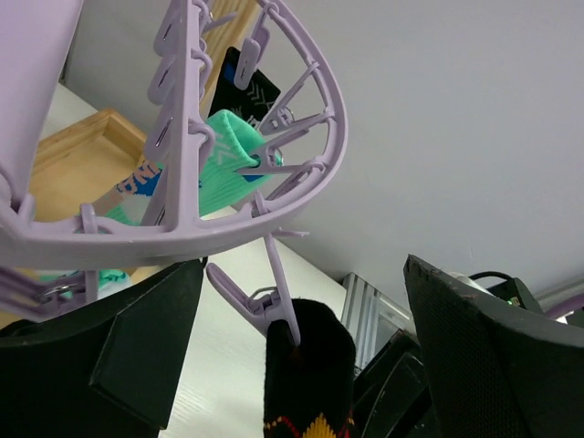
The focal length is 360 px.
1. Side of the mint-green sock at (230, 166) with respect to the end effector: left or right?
Looks like left.
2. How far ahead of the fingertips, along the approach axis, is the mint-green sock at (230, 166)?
Around 100 mm forward.
